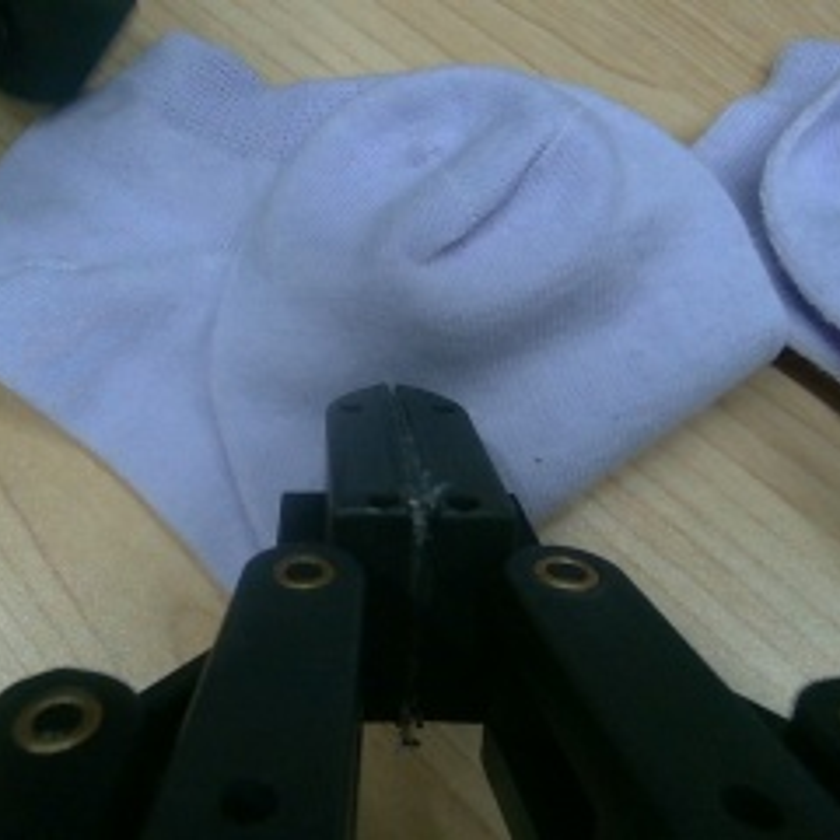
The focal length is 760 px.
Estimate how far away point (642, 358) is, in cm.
11.1
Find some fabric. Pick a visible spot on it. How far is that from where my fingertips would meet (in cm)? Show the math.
Where the fingertips would meet: at (374, 463), depth ≈ 11.2 cm
Fabric: at (236, 250), depth ≈ 12.4 cm
Forward = object depth - fingertip depth = 12.4 - 11.2 = 1.2 cm
Right of the fingertips ≈ -2.1 cm
Down from the fingertips ≈ -3.4 cm
Straight-line distance = sqrt(forward^2 + right^2 + down^2) = sqrt(1.2^2 + (-2.1)^2 + (-3.4)^2) = 4.2 cm
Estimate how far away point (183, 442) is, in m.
0.115
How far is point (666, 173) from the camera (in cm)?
11.5
